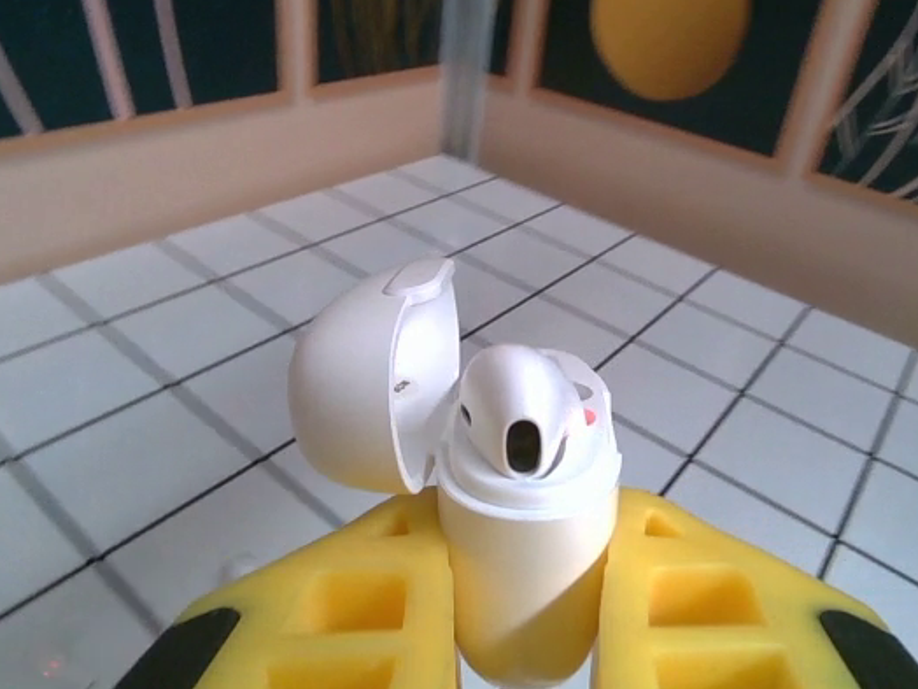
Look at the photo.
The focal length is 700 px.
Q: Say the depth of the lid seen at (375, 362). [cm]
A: 7 cm
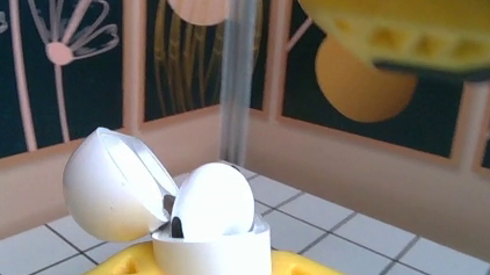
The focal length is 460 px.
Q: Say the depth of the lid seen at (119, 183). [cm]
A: 7 cm
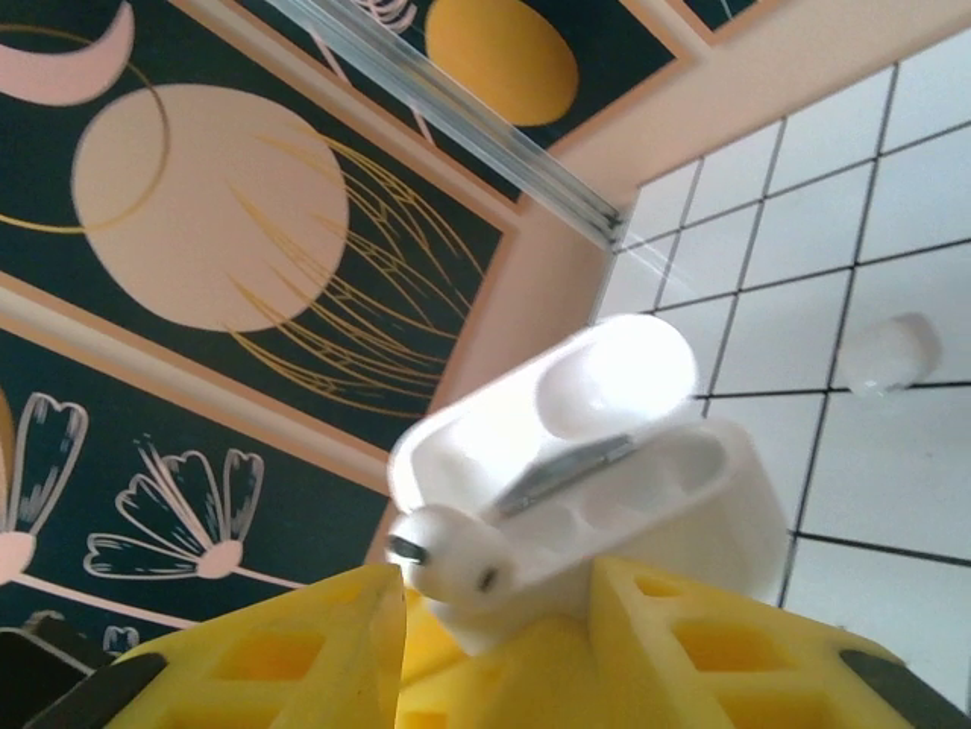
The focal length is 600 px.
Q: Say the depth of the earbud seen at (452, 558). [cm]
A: 9 cm
